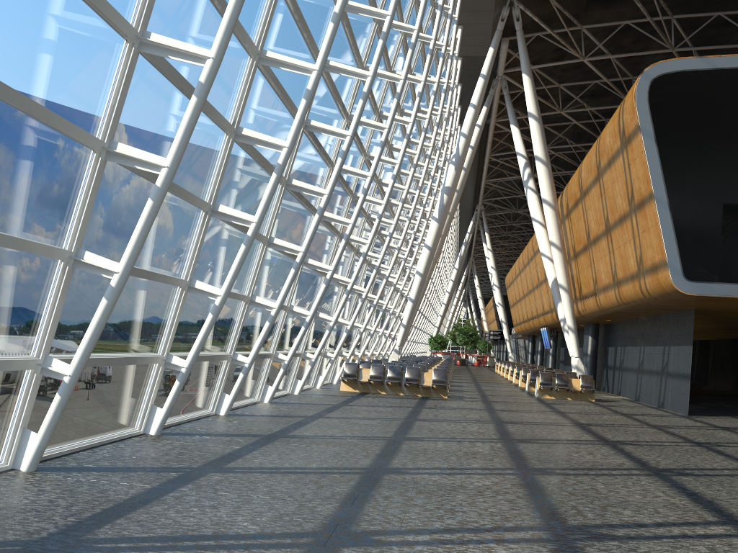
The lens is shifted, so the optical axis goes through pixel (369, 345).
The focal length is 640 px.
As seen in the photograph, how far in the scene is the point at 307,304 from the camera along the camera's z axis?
1616 centimetres

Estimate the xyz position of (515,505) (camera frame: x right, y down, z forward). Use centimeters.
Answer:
(142, 155, 617)

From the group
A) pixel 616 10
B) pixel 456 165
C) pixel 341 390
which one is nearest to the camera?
pixel 341 390

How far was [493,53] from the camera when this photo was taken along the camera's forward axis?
24.0 metres

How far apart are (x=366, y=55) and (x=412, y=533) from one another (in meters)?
12.1

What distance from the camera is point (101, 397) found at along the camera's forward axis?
25.7 ft

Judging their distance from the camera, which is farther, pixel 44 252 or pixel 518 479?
pixel 518 479

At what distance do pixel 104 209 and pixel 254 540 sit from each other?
4.01 metres

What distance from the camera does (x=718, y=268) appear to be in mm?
19991

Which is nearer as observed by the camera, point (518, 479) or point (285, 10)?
point (518, 479)

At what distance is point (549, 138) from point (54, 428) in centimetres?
4646

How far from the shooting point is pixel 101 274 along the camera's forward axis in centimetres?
627

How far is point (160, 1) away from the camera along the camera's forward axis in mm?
6479

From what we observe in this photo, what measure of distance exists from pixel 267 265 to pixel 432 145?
1182 centimetres

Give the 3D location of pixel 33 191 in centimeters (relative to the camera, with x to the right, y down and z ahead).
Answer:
(-296, -135, 560)

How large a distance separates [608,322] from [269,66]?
71.1 feet

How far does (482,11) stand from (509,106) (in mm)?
6686

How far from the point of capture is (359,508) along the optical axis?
5682 millimetres

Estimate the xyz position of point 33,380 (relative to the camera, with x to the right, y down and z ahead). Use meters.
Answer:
(-3.33, 0.35, 6.31)

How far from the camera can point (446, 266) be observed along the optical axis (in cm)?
5403

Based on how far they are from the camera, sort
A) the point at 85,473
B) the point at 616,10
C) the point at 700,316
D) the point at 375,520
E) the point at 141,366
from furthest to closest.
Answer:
1. the point at 616,10
2. the point at 700,316
3. the point at 141,366
4. the point at 85,473
5. the point at 375,520

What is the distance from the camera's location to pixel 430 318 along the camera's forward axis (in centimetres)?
5693

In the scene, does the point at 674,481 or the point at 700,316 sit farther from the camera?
the point at 700,316
